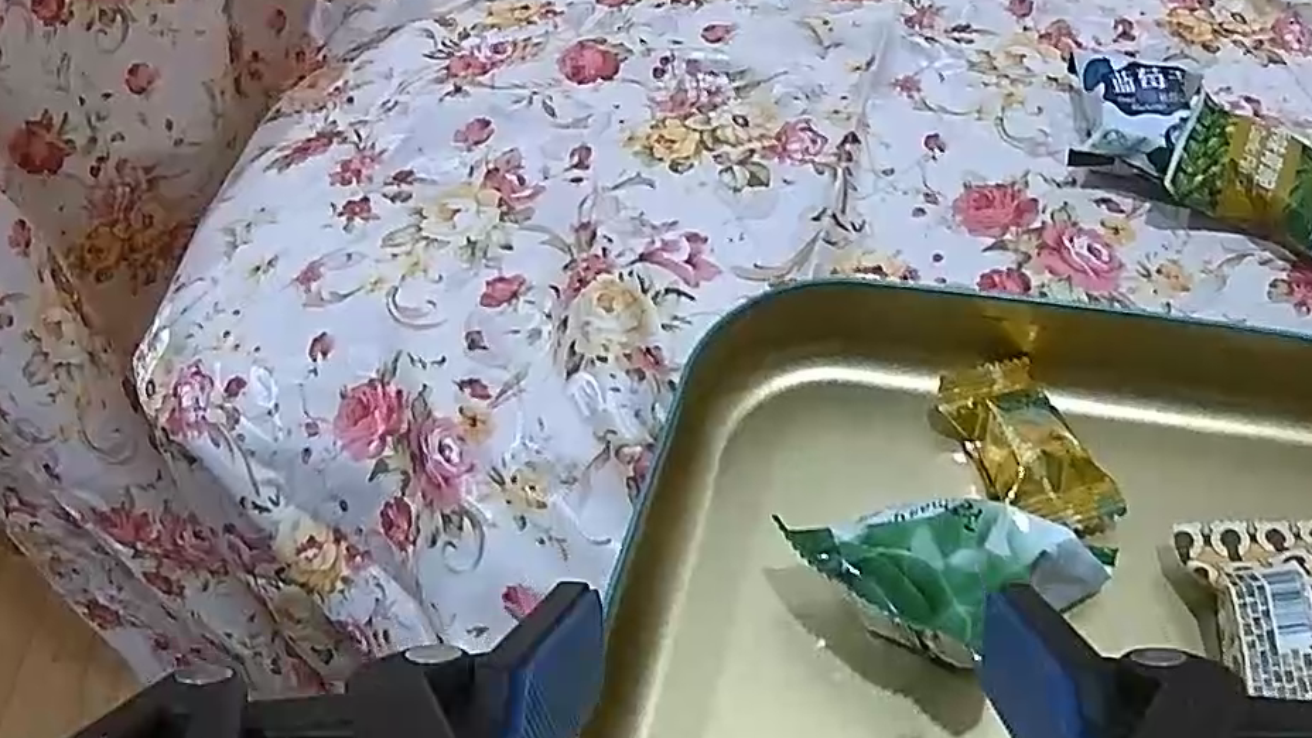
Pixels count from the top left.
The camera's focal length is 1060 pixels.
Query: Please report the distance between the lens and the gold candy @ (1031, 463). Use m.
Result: The gold candy @ (1031, 463) is at a depth of 0.255 m.
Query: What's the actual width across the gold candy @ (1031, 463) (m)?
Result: Width-wise, the gold candy @ (1031, 463) comes in at 0.025 m.
